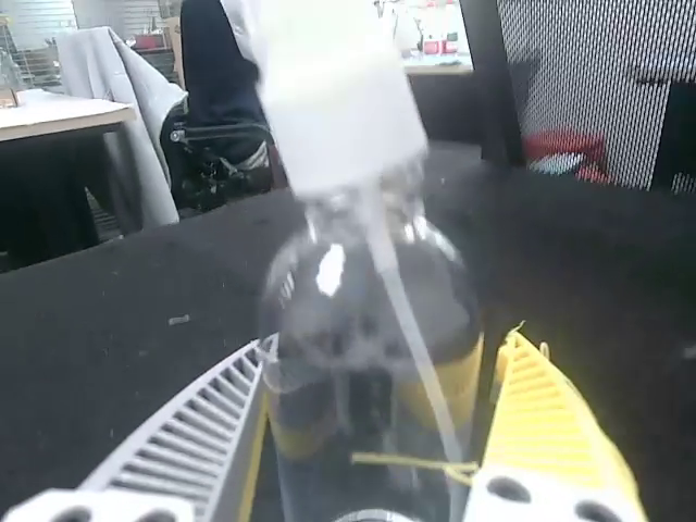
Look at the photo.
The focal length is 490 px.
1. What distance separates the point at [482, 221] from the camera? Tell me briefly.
Somewhere near 0.355m.
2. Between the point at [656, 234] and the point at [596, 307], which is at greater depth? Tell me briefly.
It's the point at [656, 234].
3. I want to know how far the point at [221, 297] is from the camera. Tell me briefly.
Looks like 0.277m.
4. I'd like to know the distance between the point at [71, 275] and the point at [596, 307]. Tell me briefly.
It's about 0.304m.
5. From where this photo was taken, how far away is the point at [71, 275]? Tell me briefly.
About 0.314m from the camera.
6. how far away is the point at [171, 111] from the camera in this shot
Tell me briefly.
That's 1.513m.
